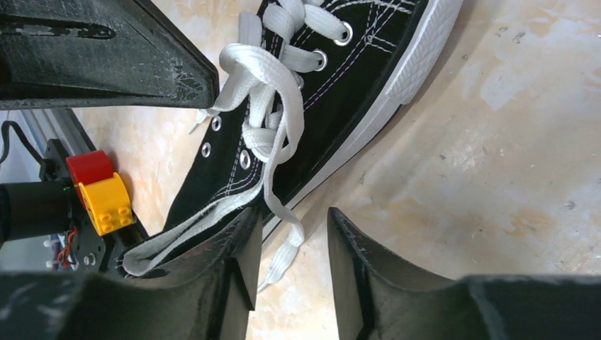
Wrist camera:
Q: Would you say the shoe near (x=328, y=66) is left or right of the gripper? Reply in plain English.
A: To bring the tool in line with the shoe near (x=328, y=66), nudge it right.
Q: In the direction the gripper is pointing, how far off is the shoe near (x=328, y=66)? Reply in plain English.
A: To be level with the shoe near (x=328, y=66), the gripper must still advance 4 centimetres.
